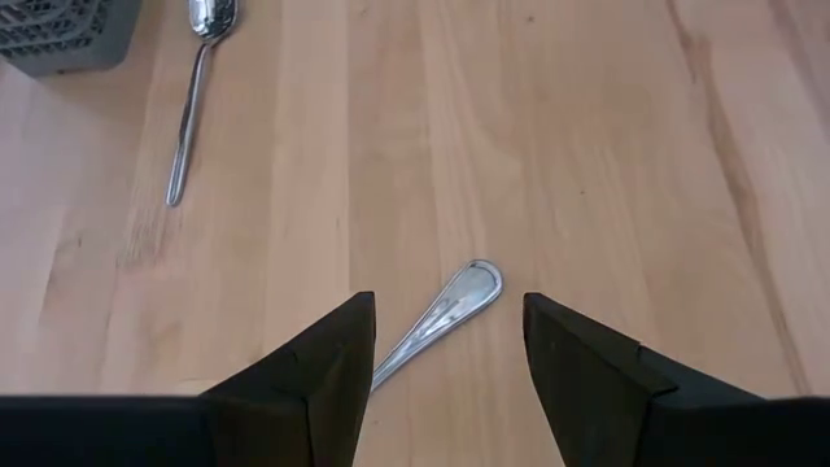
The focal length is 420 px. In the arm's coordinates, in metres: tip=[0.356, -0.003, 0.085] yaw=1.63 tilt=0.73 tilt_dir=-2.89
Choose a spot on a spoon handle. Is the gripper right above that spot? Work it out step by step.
Spoon handle: pixel (446, 308)
Spot straight below the gripper: (475, 349)
Offset right in the picture ~ -0.013 m
Offset up in the picture ~ 0.020 m
Picture right, in the arm's axes = (cos(yaw), sin(yaw)) = (cos(1.63), sin(1.63)) = (-0.059, 0.998)
Picture up, in the arm's axes = (-sin(yaw), cos(yaw)) = (-0.998, -0.059)
Move = offset right * picture right + offset up * picture up = -0.013 * (-0.059, 0.998) + 0.020 * (-0.998, -0.059) = (-0.019, -0.014) m
New position = tip + move = (0.356, -0.003) + (-0.019, -0.014) = (0.337, -0.017) m
Length of the move = sqrt((-0.019)**2 + (-0.014)**2) = 0.024 m
Lined up (within 0.02 m)? 0.024 >= 0.02, so no
